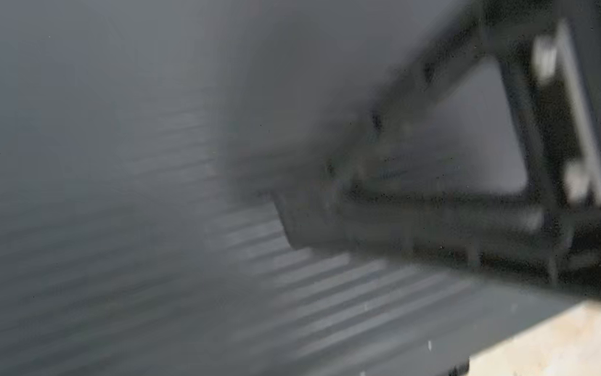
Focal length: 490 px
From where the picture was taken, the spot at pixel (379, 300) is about 145 mm away.
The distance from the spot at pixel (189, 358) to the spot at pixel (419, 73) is 86 mm.
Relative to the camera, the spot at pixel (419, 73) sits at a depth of 103 mm.
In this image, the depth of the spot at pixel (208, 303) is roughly 131 mm.
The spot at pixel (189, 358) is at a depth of 127 mm.
